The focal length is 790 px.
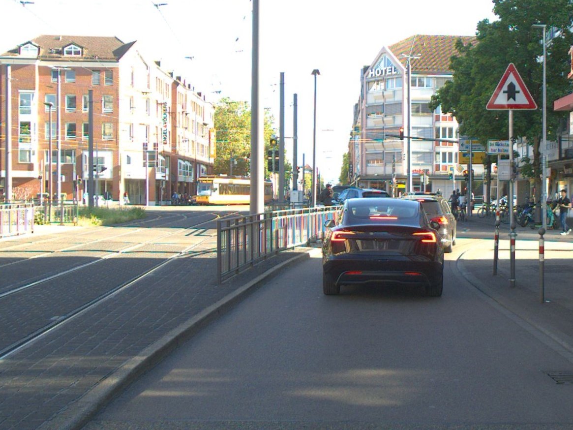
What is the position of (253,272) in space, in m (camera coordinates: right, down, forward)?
(-0.58, 0.98, 14.21)

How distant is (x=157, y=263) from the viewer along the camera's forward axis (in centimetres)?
1675

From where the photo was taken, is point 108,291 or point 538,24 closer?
point 108,291

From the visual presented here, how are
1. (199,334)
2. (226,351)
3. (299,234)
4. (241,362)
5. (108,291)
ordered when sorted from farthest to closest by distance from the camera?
(299,234) → (108,291) → (199,334) → (226,351) → (241,362)

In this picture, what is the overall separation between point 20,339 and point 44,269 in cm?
717

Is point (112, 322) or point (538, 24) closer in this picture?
point (112, 322)

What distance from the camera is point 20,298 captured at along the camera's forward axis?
11.3 meters

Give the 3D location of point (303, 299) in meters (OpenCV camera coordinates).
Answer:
(0.26, 1.17, 11.62)

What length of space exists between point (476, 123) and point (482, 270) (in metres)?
23.3

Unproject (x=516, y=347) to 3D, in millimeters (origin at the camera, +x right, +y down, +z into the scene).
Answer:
(2313, 1277, 7856)

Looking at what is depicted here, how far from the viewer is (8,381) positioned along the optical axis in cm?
634

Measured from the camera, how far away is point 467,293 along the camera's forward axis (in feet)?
39.8

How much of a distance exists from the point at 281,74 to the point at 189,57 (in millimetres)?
9485

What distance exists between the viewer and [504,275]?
1427 centimetres

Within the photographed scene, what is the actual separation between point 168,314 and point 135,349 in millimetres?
2013

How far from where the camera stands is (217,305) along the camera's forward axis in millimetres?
10252

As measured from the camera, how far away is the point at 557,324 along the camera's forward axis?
8918 mm

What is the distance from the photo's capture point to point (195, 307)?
10.0 metres

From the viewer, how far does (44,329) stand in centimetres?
883

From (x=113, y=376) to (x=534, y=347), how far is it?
421 cm

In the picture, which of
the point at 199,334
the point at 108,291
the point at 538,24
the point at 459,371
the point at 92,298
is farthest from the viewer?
the point at 538,24

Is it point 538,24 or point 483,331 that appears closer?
point 483,331

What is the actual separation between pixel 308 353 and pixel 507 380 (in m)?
2.03
